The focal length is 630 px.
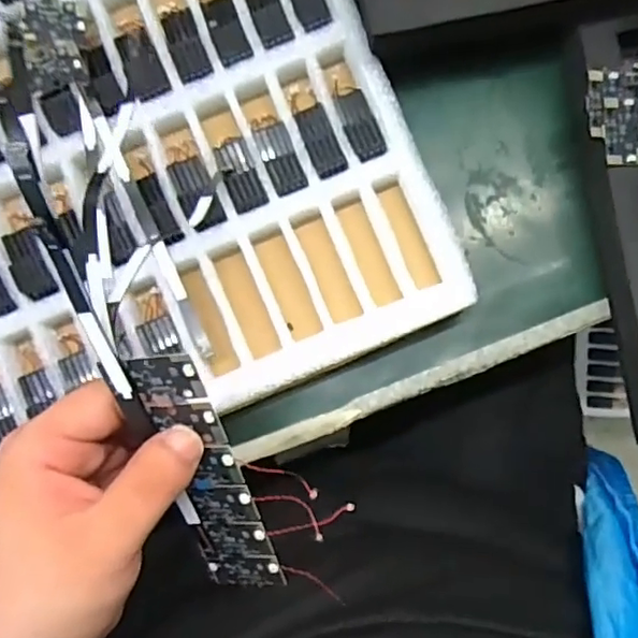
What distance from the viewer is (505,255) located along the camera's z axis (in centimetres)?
38.4

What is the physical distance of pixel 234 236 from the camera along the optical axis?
36.4 cm

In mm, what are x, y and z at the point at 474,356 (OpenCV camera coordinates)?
(96, 24, 377)

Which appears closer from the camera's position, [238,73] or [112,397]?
[112,397]

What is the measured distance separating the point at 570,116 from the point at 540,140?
2.3 cm

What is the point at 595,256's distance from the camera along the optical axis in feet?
1.255

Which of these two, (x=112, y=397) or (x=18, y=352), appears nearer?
(x=112, y=397)

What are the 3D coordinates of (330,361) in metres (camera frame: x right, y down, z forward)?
(0.008, 0.025, 0.347)

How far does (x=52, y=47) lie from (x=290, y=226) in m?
0.165

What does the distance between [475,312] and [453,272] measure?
0.040 metres

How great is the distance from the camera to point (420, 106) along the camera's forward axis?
1.245 feet

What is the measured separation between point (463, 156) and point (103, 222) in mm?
212

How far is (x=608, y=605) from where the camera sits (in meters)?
0.326

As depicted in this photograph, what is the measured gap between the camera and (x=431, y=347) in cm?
37.8

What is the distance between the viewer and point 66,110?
1.235ft

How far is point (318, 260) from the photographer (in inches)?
15.31

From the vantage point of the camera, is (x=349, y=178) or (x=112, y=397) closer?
(x=112, y=397)

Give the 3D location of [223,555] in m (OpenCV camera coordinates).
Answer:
(-0.043, 0.112, 0.287)

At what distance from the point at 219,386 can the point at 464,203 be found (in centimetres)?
18.2

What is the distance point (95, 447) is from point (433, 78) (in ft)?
0.909

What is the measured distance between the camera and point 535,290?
38.1cm
